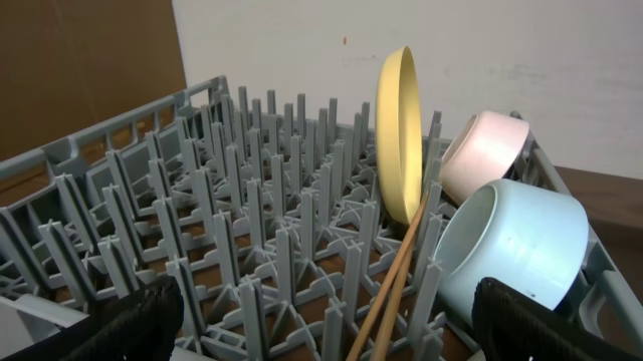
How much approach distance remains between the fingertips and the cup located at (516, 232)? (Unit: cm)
~9.1 cm
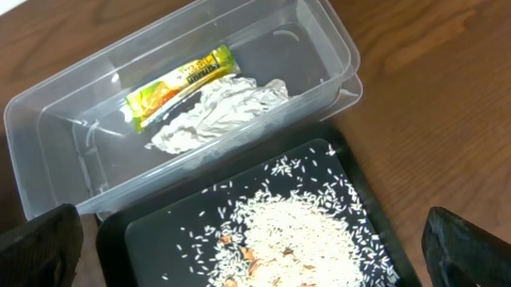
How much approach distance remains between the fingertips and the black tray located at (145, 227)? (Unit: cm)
~21.7 cm
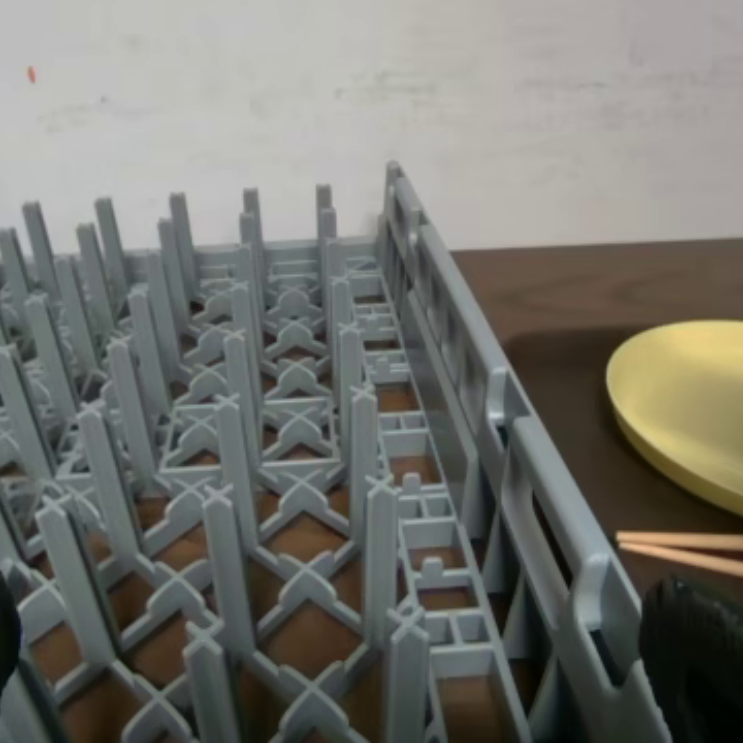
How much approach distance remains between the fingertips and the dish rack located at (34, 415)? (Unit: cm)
~21.4 cm
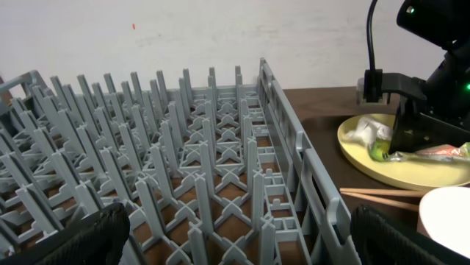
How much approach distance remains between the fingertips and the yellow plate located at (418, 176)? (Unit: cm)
~19.7 cm
